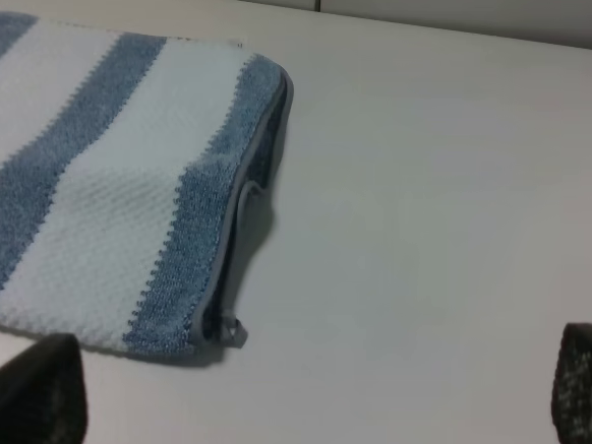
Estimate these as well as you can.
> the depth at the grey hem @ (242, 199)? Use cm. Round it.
44 centimeters
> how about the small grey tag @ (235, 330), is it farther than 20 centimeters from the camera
yes
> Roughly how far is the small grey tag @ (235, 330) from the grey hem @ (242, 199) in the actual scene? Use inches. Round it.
4 inches
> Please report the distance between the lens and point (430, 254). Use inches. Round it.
18 inches
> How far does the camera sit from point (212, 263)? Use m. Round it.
0.42 meters
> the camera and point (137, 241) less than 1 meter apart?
yes
